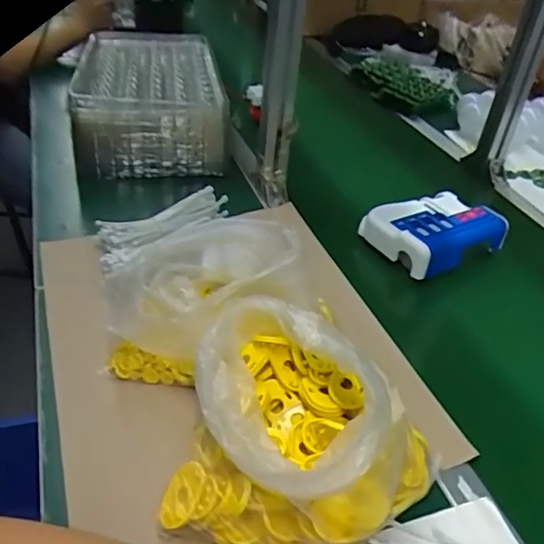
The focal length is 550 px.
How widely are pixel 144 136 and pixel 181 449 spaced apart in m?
0.478

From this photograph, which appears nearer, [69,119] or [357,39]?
[69,119]

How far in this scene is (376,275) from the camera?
83.3cm

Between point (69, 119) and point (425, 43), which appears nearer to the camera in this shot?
point (69, 119)

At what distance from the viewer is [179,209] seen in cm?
76.6

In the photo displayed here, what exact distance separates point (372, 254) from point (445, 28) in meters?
1.297

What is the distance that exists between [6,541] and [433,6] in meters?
2.183

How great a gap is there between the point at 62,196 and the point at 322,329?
0.603 metres

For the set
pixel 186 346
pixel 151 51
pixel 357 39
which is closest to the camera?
pixel 186 346

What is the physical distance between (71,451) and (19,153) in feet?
2.408

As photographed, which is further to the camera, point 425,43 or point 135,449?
point 425,43

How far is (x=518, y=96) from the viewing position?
0.984 m

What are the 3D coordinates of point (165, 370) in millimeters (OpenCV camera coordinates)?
(-110, 101, 563)

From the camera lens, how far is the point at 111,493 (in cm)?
56.2

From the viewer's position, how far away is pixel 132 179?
0.871 metres

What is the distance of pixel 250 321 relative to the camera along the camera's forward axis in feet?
1.814

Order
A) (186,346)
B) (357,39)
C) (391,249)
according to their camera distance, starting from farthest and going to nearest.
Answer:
(357,39)
(391,249)
(186,346)

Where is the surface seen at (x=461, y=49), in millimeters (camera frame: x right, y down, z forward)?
(616, -724, 1784)

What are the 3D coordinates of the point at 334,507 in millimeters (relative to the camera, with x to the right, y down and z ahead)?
(46, 174, 404)

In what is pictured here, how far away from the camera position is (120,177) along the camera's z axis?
0.867 meters

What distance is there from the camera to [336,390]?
0.508 meters

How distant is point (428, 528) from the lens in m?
0.481

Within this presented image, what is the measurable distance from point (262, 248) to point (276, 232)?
2.7 centimetres
